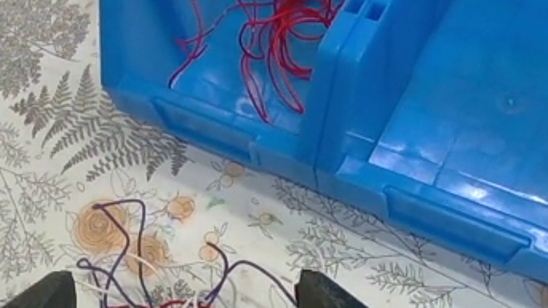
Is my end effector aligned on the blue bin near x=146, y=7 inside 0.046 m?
no
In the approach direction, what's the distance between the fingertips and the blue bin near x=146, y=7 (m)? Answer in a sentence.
The blue bin near x=146, y=7 lies ahead of the gripper tips, along the gripper axis, by 0.271 m.
